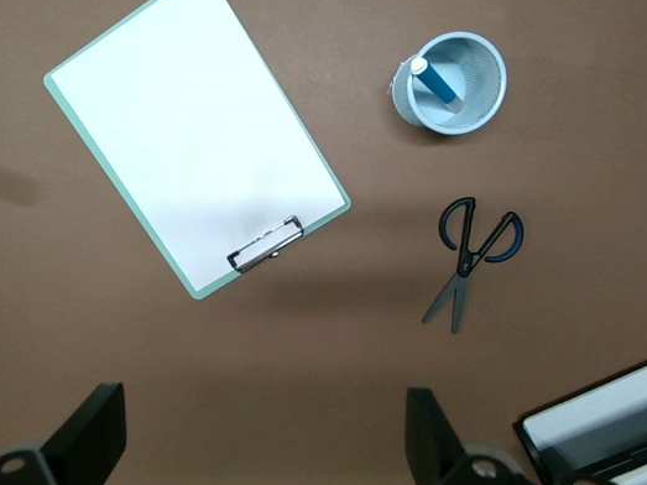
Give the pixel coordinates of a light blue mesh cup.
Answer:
(494, 88)

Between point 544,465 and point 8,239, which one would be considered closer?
point 8,239

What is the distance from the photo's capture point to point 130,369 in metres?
0.596

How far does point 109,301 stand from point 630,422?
25.43 inches

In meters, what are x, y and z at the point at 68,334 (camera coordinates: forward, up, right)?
(0.585, -0.115, -0.318)

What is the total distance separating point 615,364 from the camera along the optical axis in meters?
0.601

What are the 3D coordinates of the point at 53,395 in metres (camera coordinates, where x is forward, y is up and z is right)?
(0.603, -0.197, -0.347)

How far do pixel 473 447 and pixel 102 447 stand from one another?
0.583 m

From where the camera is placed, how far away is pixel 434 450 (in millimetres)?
119

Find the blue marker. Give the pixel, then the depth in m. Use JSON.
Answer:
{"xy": [437, 81], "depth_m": 0.446}

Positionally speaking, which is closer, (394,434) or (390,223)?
(390,223)

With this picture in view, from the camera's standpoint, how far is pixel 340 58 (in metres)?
0.516

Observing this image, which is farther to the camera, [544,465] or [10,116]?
[544,465]

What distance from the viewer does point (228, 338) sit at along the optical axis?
588 mm

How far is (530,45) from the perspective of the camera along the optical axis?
1.691 ft

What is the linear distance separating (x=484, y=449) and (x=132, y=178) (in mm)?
547

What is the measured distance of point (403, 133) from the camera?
53.5 cm

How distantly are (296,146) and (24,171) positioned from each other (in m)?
0.320

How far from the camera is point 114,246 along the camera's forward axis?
560mm
